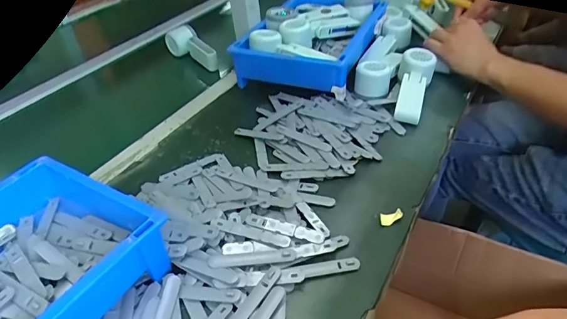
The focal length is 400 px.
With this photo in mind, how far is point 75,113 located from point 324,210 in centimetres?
111.9

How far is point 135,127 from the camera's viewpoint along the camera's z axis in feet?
4.417

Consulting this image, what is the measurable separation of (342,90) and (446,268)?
40.6cm

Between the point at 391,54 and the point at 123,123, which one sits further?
the point at 123,123

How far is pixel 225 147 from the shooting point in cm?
62.4

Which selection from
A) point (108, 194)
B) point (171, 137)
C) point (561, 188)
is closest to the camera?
point (108, 194)

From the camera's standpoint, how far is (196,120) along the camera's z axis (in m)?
0.684

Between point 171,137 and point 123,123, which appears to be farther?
point 123,123

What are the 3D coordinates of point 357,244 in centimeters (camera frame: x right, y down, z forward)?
(8.6, 9.8, 46.5)

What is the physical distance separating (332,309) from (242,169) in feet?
0.796

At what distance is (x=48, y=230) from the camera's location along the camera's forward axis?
464 millimetres

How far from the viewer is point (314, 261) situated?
17.59 inches

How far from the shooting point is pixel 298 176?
55.0 cm

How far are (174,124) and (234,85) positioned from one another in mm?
138

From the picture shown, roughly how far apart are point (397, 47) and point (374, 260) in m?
0.486

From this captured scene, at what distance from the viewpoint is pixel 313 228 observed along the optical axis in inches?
19.00

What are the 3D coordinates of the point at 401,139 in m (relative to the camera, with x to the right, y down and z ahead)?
(0.181, -0.031, 0.614)

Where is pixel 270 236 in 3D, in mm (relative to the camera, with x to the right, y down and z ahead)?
(-15, 88, 461)

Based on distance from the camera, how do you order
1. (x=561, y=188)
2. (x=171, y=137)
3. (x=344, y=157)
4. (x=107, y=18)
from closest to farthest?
1. (x=344, y=157)
2. (x=171, y=137)
3. (x=561, y=188)
4. (x=107, y=18)

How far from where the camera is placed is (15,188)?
1.564ft

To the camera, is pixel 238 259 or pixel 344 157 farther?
pixel 344 157

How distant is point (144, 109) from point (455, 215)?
98.6 centimetres

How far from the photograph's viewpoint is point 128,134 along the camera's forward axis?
1357 millimetres
